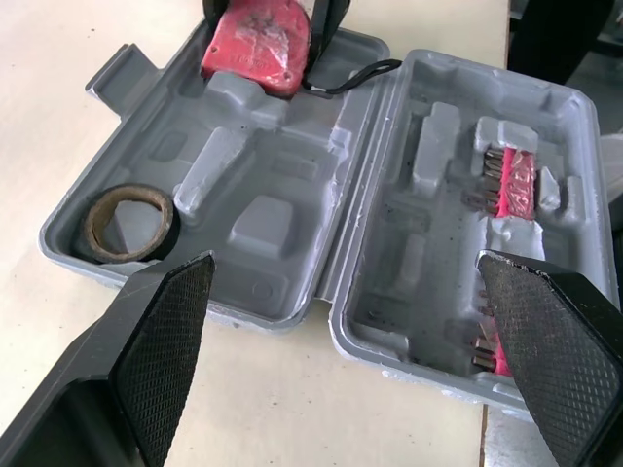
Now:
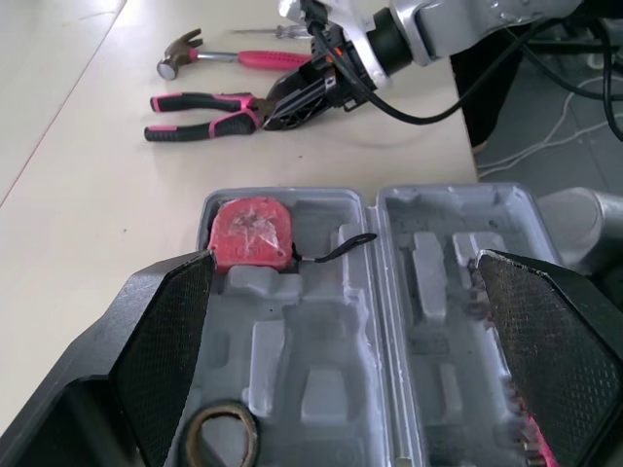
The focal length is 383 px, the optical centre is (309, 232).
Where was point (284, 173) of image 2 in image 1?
hidden
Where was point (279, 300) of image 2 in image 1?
[255, 120]
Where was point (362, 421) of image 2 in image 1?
[295, 261]
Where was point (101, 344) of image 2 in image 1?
on the gripper
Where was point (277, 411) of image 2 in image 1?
[205, 218]
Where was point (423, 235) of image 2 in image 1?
[444, 106]
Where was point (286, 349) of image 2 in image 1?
[241, 166]
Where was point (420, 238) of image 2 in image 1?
[439, 107]
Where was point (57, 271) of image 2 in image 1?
[39, 34]
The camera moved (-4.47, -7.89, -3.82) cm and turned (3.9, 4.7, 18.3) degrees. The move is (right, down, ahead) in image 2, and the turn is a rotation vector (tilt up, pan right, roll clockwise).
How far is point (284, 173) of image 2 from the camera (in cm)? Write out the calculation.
In image 1: hidden, so can't triangulate
Depth: about 32.8 cm
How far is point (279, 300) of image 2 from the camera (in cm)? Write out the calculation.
In image 1: (255, 120)
Lens distortion: small
With the camera's turn undone = (255, 120) rotated by (-3.9, -4.7, -18.3) degrees = (195, 173)
Parallax in y = 173 - 300 = -127 px
Pixels from centre = 173 - 232 = -59 px
Depth = (focal length * move down - pixels from centre * move ahead) / parallax = (383 * (-7.89) - (-59) * (-3.82)) / (-127) = (-3021.87 - 225.38) / (-127) = -3247.25 / (-127) = 25.6 cm
